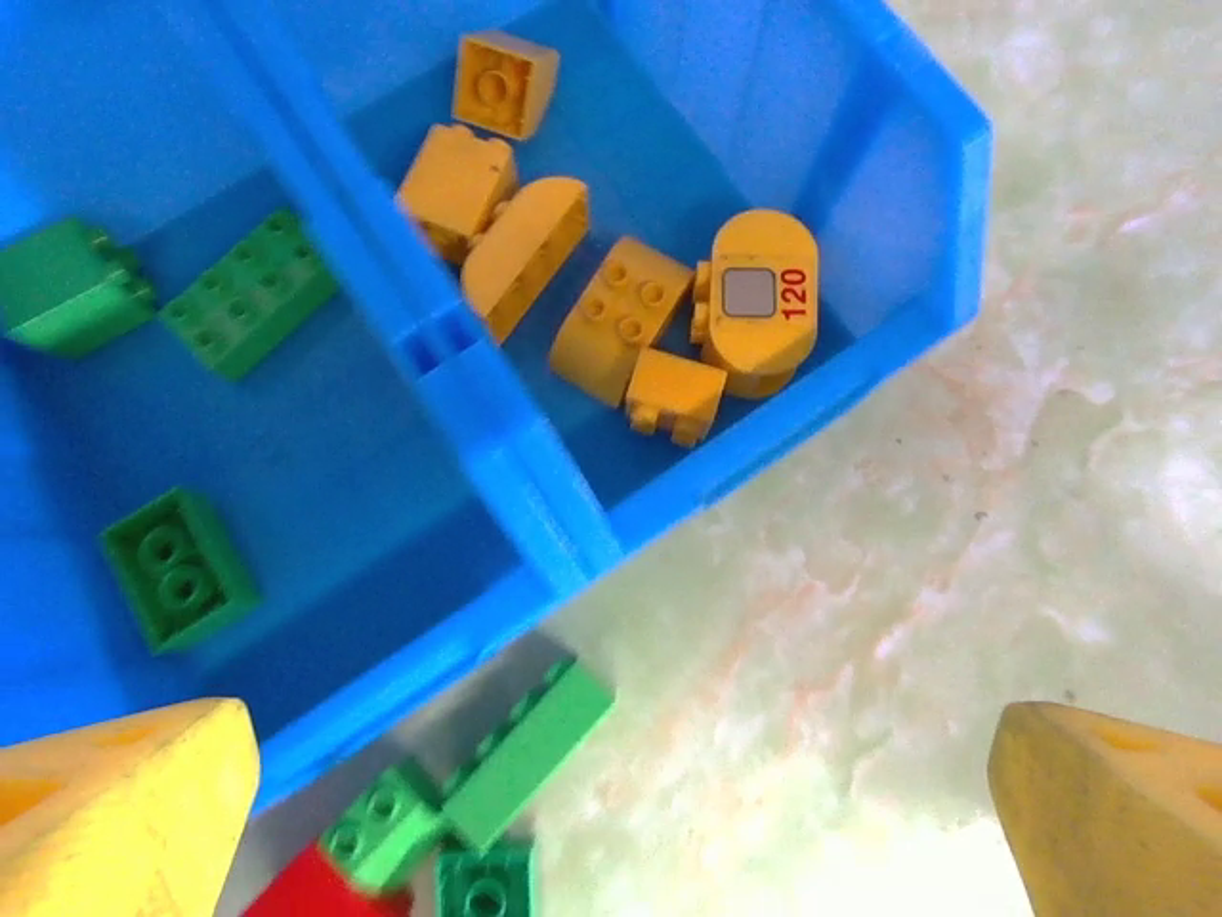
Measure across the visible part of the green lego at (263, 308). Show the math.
Physical size ≈ 3.6 cm
Endpoints: (221, 260), (286, 335)
Apparent size = √((286 − 221)² + (335 − 260)²) = 99 px
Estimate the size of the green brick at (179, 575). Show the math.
Physical size ≈ 5.1 cm
Endpoints: (143, 508), (211, 633)
Apparent size = √((211 − 143)² + (633 − 508)²) = 142 px
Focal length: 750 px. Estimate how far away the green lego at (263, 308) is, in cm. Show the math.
Distance = focal length × physical size ÷ apparent size = 750 × 3.6 ÷ 99 = 27.3 cm
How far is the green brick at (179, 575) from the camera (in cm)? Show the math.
Distance = focal length × physical size ÷ apparent size = 750 × 5.1 ÷ 142 = 26.9 cm
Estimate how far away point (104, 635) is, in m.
0.241
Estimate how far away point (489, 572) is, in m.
0.280
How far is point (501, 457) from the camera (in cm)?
17.8
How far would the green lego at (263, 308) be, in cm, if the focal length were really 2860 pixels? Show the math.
Distance = focal length × physical size ÷ apparent size = 2860 × 3.6 ÷ 99 = 104.0 cm
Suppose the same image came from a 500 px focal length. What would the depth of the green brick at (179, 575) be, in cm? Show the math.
Distance = focal length × physical size ÷ apparent size = 500 × 5.1 ÷ 142 = 18.0 cm
